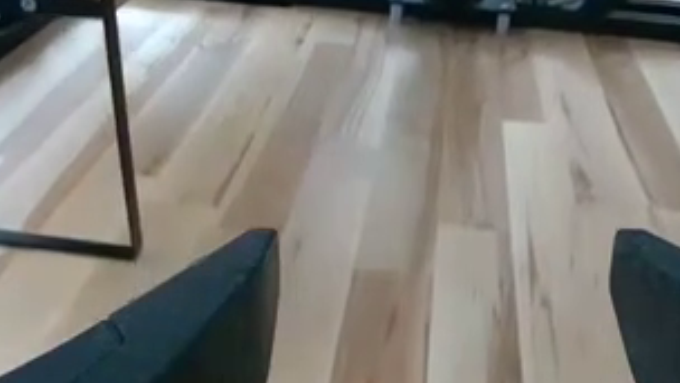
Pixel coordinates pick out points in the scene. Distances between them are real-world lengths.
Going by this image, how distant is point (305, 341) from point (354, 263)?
6.5 cm

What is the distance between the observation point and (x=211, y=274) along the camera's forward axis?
8.9cm

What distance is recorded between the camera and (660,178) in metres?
0.49

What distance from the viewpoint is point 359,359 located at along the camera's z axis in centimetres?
34.9

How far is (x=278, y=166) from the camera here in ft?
1.59

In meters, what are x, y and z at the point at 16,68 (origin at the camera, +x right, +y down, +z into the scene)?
(-0.259, -0.100, 0.595)

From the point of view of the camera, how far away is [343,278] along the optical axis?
1.298 ft

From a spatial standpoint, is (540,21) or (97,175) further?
(540,21)

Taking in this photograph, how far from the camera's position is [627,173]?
0.49 m

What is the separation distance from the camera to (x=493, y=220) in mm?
442

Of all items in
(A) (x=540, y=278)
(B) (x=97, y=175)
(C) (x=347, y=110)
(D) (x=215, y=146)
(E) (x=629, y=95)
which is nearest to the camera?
(A) (x=540, y=278)

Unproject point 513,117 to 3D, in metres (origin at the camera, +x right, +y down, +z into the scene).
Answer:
(0.135, -0.058, 0.552)

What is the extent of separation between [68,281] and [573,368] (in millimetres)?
258

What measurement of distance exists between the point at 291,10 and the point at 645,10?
1.200 feet

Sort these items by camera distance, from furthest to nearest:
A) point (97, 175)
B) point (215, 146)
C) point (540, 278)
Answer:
point (215, 146), point (97, 175), point (540, 278)

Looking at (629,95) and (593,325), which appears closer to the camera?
(593,325)

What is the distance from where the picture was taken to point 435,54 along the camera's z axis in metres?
0.65

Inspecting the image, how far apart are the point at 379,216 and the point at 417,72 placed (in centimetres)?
21.4

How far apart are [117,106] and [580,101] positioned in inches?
15.14

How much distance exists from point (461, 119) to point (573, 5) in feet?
0.80

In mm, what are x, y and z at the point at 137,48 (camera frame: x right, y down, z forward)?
(-174, -125, 635)

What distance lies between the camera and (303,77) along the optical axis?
0.60 metres

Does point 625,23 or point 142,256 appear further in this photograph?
point 625,23
